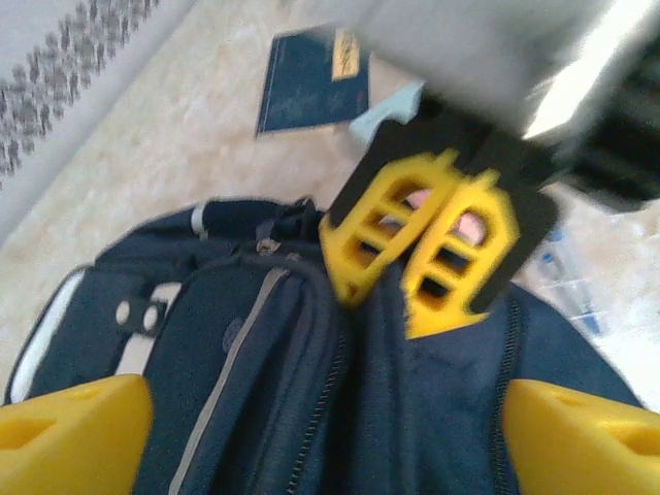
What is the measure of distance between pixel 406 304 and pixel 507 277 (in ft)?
0.093

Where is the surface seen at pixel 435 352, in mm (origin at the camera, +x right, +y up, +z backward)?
(43, -39, -156)

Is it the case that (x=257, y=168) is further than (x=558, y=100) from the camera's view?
Yes

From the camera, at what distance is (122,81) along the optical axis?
58.1 centimetres

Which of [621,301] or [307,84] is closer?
[621,301]

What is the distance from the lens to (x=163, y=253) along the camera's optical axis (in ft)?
1.013

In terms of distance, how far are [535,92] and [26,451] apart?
12.0 centimetres

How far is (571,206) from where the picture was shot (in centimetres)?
34.3

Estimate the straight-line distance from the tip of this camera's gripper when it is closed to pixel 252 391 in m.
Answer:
0.040

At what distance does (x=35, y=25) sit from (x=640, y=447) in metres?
0.632

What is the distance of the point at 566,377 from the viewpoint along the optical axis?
0.167 meters

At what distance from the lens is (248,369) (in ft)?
0.427

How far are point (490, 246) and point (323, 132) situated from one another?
0.368 m

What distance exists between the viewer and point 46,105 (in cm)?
49.5

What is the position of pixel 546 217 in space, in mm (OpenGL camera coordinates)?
(57, 9, -103)

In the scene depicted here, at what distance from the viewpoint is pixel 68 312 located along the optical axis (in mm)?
316

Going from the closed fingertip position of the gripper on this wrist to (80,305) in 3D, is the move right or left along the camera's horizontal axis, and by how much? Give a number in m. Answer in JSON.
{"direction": "left", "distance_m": 0.191}

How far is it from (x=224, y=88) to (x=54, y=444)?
53.4cm

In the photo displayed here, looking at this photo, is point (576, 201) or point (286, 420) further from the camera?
point (576, 201)

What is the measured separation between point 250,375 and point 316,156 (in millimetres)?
338

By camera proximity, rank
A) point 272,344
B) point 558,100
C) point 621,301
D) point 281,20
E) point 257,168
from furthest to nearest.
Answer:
1. point 281,20
2. point 257,168
3. point 621,301
4. point 272,344
5. point 558,100

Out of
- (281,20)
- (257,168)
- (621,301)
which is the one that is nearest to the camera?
(621,301)

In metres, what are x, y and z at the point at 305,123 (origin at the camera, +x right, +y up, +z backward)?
(-0.019, 0.142, -0.453)

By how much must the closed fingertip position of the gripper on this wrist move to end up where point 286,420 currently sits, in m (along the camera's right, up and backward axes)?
(-0.010, -0.008, -0.007)

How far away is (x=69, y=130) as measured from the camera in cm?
52.7

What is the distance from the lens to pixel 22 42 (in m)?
0.459

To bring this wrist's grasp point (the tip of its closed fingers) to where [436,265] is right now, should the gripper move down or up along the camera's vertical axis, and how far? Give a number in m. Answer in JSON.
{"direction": "up", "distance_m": 0.030}
